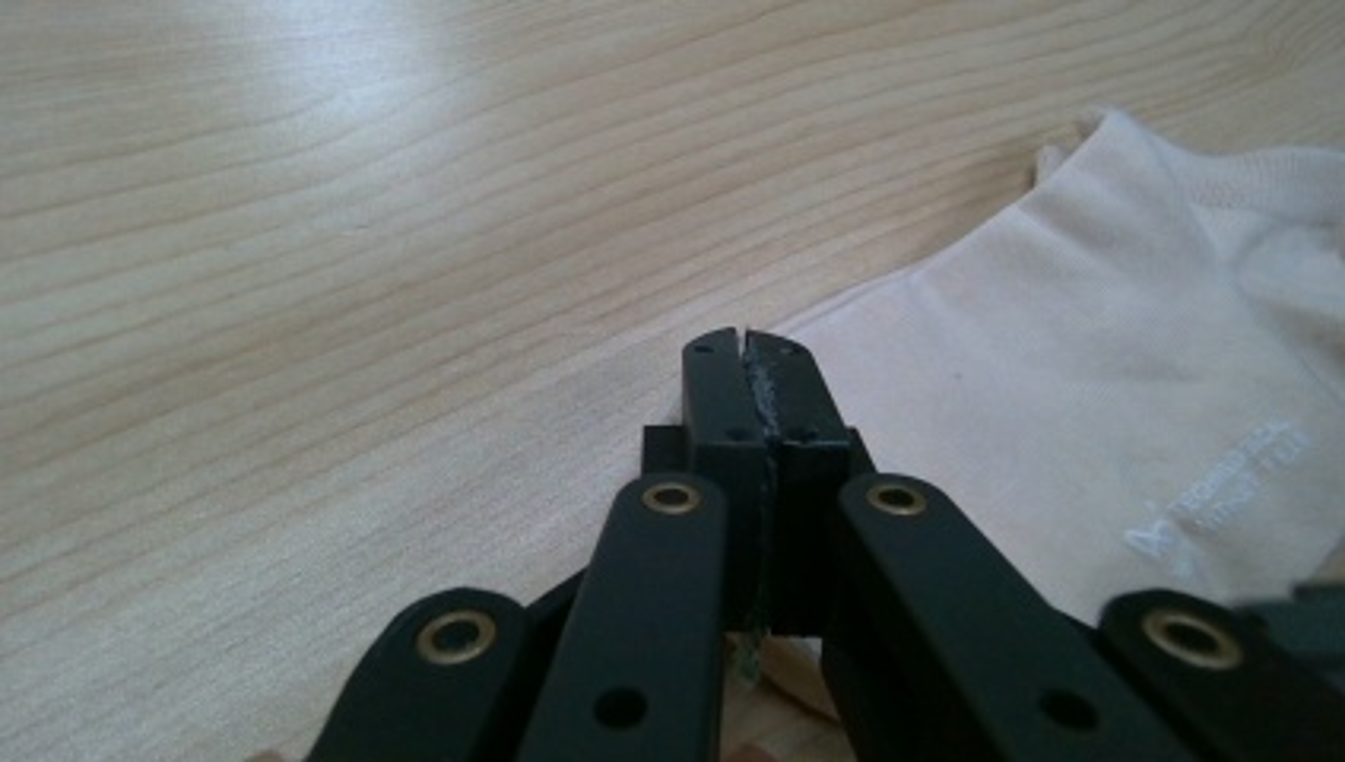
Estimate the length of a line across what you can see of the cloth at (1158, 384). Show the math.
True size ≈ 8.7 cm
Opposite edges: (1031, 193), (1290, 582)
Size in the image = √((1290 − 1031)² + (582 − 193)²) = 467 px
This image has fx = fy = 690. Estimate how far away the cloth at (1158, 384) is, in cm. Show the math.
Depth = focal length × true size / size in the image = 690 × 8.7 / 467 = 12.9 cm
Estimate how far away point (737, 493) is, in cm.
7.7
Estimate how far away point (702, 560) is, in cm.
6.2
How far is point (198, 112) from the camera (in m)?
0.13
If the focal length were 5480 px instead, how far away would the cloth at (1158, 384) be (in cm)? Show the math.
Depth = focal length × true size / size in the image = 5480 × 8.7 / 467 = 102.1 cm
